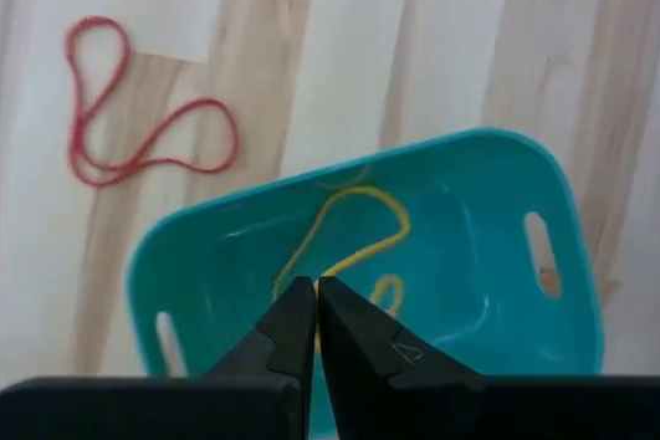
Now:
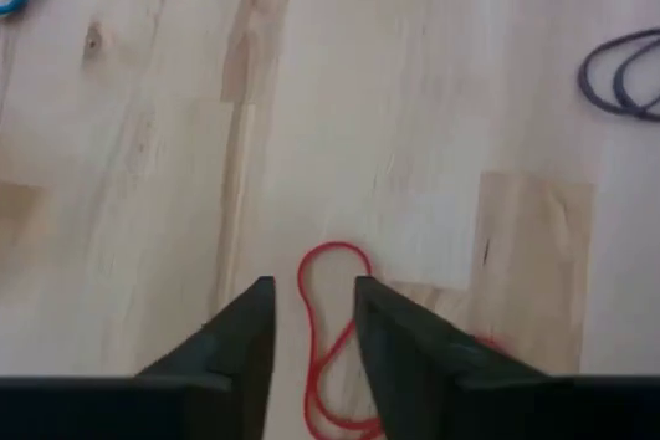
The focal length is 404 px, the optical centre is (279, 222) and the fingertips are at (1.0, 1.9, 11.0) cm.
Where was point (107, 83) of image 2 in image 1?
out of view
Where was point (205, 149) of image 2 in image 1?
out of view
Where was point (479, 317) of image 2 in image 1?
[213, 86]
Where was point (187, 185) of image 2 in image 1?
out of view
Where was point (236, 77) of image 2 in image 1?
out of view
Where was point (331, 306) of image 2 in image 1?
[94, 72]
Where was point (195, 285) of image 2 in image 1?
out of view
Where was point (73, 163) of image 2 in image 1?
out of view
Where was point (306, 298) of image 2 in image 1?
[73, 64]
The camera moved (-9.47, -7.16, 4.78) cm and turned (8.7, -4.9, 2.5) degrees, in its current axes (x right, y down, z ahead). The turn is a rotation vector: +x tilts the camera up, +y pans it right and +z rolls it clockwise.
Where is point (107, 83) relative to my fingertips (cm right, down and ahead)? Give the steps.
In image 1: out of view, so can't triangulate
Depth ≈ 17.5 cm
Right of the camera = (x - centre x) * depth / focal length = (107 - 279) * 17.5 / 404 = -7.5 cm
Down from the camera = (y - centre y) * depth / focal length = (83 - 222) * 17.5 / 404 = -6.0 cm
Offset = (right, down, depth) - fingertips = (-7.5, -6.0, 17.5) - (1.0, 1.9, 11.0) = (-8.5, -7.9, 6.5) cm
Between the fingers? no
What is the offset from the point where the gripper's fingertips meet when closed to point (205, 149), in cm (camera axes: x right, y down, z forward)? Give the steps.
In image 1: out of view, so can't triangulate
Depth ≈ 17.0 cm
Right of the camera = (x - centre x) * depth / focal length = (205 - 279) * 17.0 / 404 = -3.1 cm
Down from the camera = (y - centre y) * depth / focal length = (149 - 222) * 17.0 / 404 = -3.1 cm
Offset = (right, down, depth) - fingertips = (-3.1, -3.1, 17.0) - (1.0, 1.9, 11.0) = (-4.1, -5.0, 6.0) cm
Between the fingers? no
